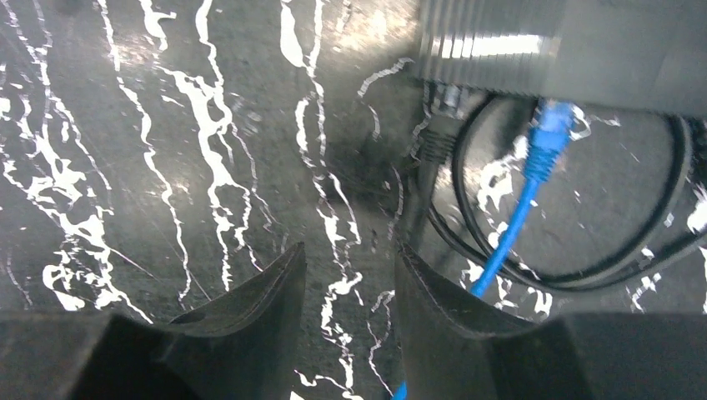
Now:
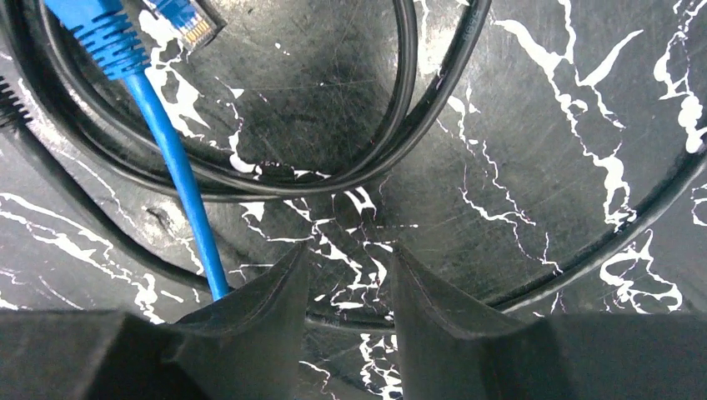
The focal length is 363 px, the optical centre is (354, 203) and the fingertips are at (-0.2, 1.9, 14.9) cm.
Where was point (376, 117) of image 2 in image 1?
[595, 260]
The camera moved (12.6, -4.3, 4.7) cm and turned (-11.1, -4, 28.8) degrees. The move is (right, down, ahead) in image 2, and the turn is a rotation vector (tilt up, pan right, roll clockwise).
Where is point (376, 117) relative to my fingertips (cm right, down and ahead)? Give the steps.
Same point in image 1: (595, 260)
Lens distortion: small
Corrected for the turn = (595, 260) rotated by (11.1, 4, -28.8) degrees = (618, 55)
Parallax in x = 618 − 376 = 242 px
Pixels from centre = 618 − 354 = 264 px
Depth = (focal length × move right − pixels from centre × move ahead) ÷ parallax = (363 × 12.6 − 264 × 4.7) ÷ 242 = (4573.8 − 1240.8) ÷ 242 = 3333 ÷ 242 = 13.8 cm
Right of the camera = (x − centre x) × depth ÷ focal length = (376 − 354) × 13.8 ÷ 363 = 0.8 cm
Down from the camera = (y − centre y) × depth ÷ focal length = (117 − 203) × 13.8 ÷ 363 = -3.3 cm
From the fingertips = (right, down, depth) − fingertips = (0.8, -3.3, 13.8) − (-0.2, 1.9, 14.9) = (1.0, -5.2, -1.1) cm
Would the fingertips close on that exact spot? no
